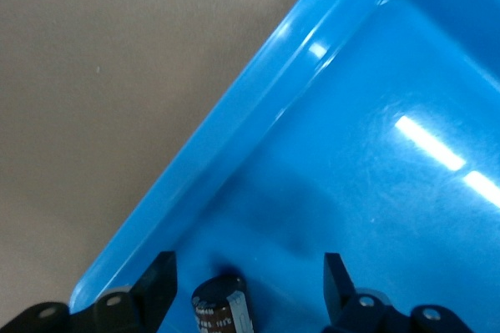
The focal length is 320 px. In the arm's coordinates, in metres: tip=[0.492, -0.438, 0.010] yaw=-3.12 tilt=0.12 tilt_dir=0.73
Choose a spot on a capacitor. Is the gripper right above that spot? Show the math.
Capacitor: at (221, 302)
Where the gripper would land: (253, 262)
Error right in the image ≈ -0.012 m
Error up in the image ≈ -0.007 m
Image right, in the arm's axes = (cos(yaw), sin(yaw)) = (cos(-3.12), sin(-3.12)) = (-1.000, -0.022)
Image up, in the arm's axes = (-sin(yaw), cos(yaw)) = (0.022, -1.000)
Move = error right × image right + error up × image up = -0.012 × (-1.000, -0.022) + (-0.007) × (0.022, -1.000) = (0.012, 0.007) m
New position = tip + move = (0.492, -0.438) + (0.012, 0.007) = (0.504, -0.431) m
Distance to move = √(0.012² + 0.007²) = 0.014 m
Lined up (within 0.02 m)? 0.014 < 0.02, so yes
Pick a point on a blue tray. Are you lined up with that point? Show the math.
Blue tray: at (370, 139)
Where the gripper would land: (253, 262)
Error right in the image ≈ 0.060 m
Error up in the image ≈ 0.068 m
Image right, in the arm's axes = (cos(yaw), sin(yaw)) = (cos(-3.12), sin(-3.12)) = (-1.000, -0.022)
Image up, in the arm's axes = (-sin(yaw), cos(yaw)) = (0.022, -1.000)
Move = error right × image right + error up × image up = 0.060 × (-1.000, -0.022) + 0.068 × (0.022, -1.000) = (-0.059, -0.069) m
New position = tip + move = (0.492, -0.438) + (-0.059, -0.069) = (0.433, -0.507) m
Distance to move = √((-0.059)² + (-0.069)²) = 0.091 m
Lined up (within 0.02 m)? 0.091 ≥ 0.02, so no
